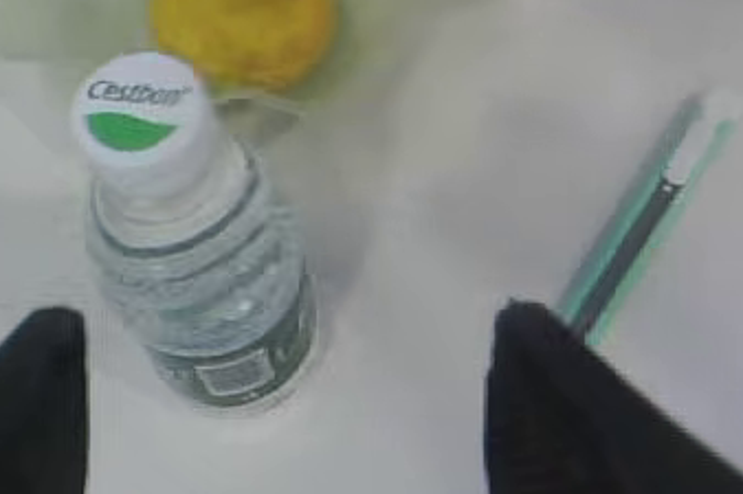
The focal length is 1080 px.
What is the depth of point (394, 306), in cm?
39.8
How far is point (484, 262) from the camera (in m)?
0.402
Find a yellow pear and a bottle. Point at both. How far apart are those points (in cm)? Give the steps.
Yellow pear: pixel (242, 1), depth ≈ 40.1 cm
Bottle: pixel (192, 233), depth ≈ 26.8 cm
Gap in the image plane ≈ 7.1 cm
Depth gap = 40.1 − 26.8 = 13.3 cm
Total distance = √(gap in the image plane² + depth gap²) = √(7.1² + 13.3²) = 15.1 cm
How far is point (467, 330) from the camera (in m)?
0.390
